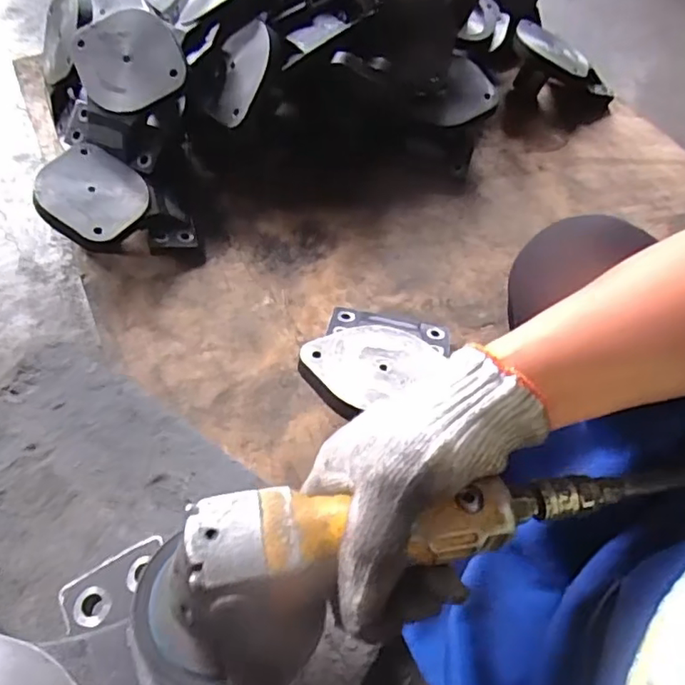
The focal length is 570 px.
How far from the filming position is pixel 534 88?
1.07m

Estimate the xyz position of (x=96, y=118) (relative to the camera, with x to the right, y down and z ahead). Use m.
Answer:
(-0.326, -0.298, 0.736)

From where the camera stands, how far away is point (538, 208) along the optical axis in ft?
2.90

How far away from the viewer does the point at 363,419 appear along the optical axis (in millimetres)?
300

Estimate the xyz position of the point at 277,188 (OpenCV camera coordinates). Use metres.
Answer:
(-0.100, -0.239, 0.875)

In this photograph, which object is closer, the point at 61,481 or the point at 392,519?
the point at 392,519

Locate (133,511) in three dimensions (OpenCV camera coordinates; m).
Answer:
(-0.149, 0.120, 0.404)

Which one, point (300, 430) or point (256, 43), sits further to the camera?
point (256, 43)

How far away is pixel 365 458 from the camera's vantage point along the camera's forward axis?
0.28 m

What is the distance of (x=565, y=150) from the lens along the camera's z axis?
0.97 m

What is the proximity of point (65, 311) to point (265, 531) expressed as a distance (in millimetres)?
728

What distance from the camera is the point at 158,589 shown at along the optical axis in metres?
0.31

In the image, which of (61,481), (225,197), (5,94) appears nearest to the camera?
(61,481)

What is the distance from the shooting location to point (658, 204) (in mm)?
911

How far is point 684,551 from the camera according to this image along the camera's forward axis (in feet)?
1.12

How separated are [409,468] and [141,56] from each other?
2.203ft

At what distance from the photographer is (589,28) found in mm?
1577

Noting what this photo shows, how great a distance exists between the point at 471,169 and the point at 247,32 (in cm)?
39.0

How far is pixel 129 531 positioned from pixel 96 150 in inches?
21.57

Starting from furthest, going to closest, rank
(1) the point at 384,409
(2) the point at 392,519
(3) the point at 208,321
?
(3) the point at 208,321 > (1) the point at 384,409 > (2) the point at 392,519

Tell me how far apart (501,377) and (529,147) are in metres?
0.80

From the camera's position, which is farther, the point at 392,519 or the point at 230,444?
the point at 230,444

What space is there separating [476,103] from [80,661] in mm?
873
